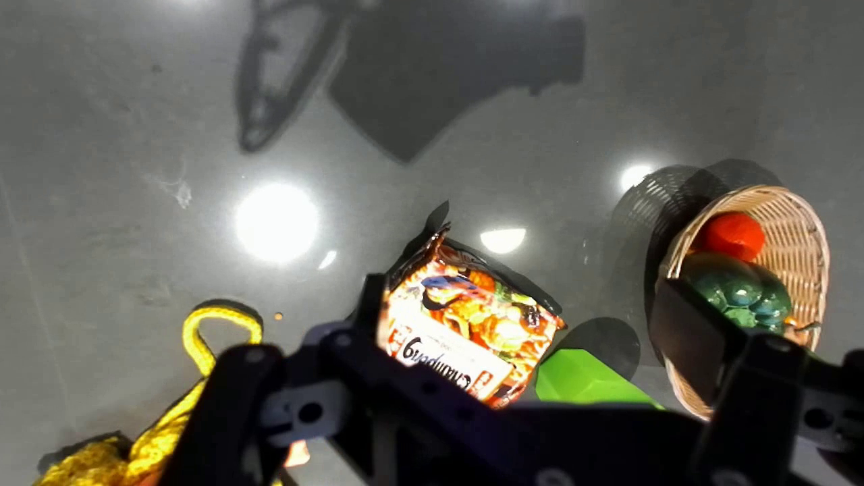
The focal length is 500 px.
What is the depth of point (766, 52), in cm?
43.7
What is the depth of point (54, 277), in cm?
37.3
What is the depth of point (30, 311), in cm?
37.7
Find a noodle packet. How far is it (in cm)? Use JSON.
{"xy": [463, 326], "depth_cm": 40.9}
